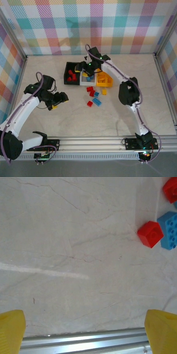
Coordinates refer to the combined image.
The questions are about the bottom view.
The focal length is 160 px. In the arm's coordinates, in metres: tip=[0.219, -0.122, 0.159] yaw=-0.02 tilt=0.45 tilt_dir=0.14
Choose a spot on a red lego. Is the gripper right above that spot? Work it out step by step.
Red lego: pixel (149, 233)
Going straight down, the gripper lands at: (38, 248)
Error right in the picture ≈ 0.175 m
Error up in the picture ≈ 0.007 m
Picture right, in the arm's axes = (cos(yaw), sin(yaw)) = (cos(-0.02), sin(-0.02)) = (1.000, -0.020)
Picture up, in the arm's axes = (-sin(yaw), cos(yaw)) = (0.020, 1.000)
Move = error right × picture right + error up × picture up = 0.175 × (1.000, -0.020) + 0.007 × (0.020, 1.000) = (0.175, 0.004) m
New position = tip + move = (0.219, -0.122) + (0.175, 0.004) = (0.394, -0.118) m
Distance to move = √(0.175² + 0.004²) = 0.175 m
Lined up (within 0.02 m)? 0.175 ≥ 0.02, so no
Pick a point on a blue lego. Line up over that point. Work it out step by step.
Blue lego: pixel (171, 230)
Going straight down, the gripper lands at: (38, 248)
Error right in the picture ≈ 0.221 m
Error up in the picture ≈ 0.009 m
Picture right, in the arm's axes = (cos(yaw), sin(yaw)) = (cos(-0.02), sin(-0.02)) = (1.000, -0.020)
Picture up, in the arm's axes = (-sin(yaw), cos(yaw)) = (0.020, 1.000)
Move = error right × picture right + error up × picture up = 0.221 × (1.000, -0.020) + 0.009 × (0.020, 1.000) = (0.221, 0.005) m
New position = tip + move = (0.219, -0.122) + (0.221, 0.005) = (0.440, -0.117) m
Distance to move = √(0.221² + 0.005²) = 0.221 m
Lined up before moving (within 0.02 m)? 0.221 ≥ 0.02, so no
